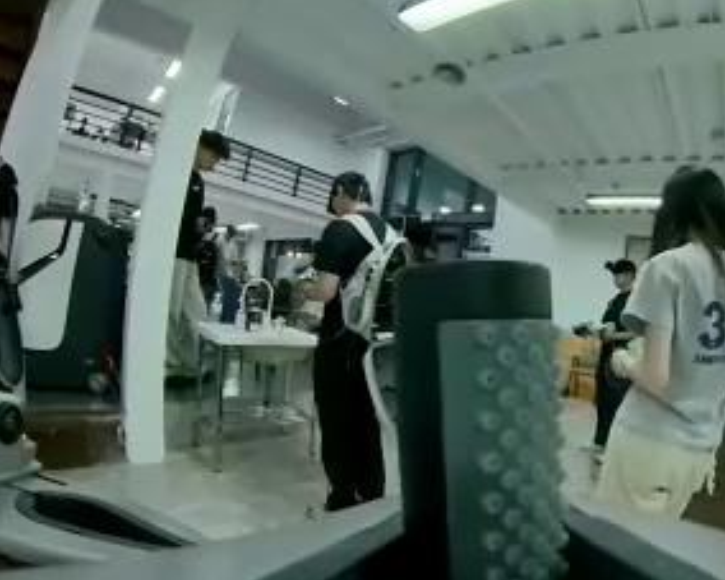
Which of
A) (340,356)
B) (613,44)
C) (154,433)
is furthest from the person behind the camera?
(154,433)

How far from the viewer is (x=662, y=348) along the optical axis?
634 mm

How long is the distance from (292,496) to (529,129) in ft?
11.782

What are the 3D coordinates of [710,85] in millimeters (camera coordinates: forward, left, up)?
(1794, -2312, 1533)

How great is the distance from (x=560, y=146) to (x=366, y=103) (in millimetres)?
2050

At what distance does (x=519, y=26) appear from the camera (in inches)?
80.84

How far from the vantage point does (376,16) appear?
92.55 inches

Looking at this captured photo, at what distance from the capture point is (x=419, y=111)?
3446mm

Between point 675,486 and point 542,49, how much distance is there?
2.640m

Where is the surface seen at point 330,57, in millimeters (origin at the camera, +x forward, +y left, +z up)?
(2814, 326, 1756)

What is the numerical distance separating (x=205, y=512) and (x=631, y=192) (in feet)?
15.091

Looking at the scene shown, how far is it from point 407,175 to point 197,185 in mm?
3442

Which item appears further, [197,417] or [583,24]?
[197,417]

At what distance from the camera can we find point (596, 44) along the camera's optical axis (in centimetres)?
187.3

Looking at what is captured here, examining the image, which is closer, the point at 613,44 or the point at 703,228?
the point at 703,228

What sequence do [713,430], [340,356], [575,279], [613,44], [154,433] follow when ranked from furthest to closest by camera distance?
[575,279]
[154,433]
[613,44]
[340,356]
[713,430]

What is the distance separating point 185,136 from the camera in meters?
2.296

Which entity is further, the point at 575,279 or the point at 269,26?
the point at 575,279

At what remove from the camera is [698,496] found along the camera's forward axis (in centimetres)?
115.8

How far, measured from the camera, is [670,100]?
2126 millimetres

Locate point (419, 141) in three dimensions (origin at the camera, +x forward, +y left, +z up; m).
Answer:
(3.592, -0.497, 1.426)

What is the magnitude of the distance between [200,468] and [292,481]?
0.574 m

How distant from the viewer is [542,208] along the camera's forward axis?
4.270 metres
